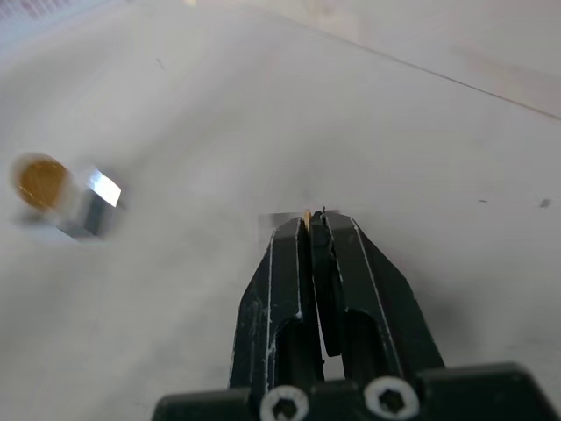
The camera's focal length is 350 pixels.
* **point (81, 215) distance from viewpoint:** 15.1 cm
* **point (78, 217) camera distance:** 15.0 cm
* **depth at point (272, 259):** 7.5 cm
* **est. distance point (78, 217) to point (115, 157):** 3.7 cm
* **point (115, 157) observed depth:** 17.1 cm
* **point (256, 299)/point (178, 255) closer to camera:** point (256, 299)
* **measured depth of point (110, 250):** 14.5 cm
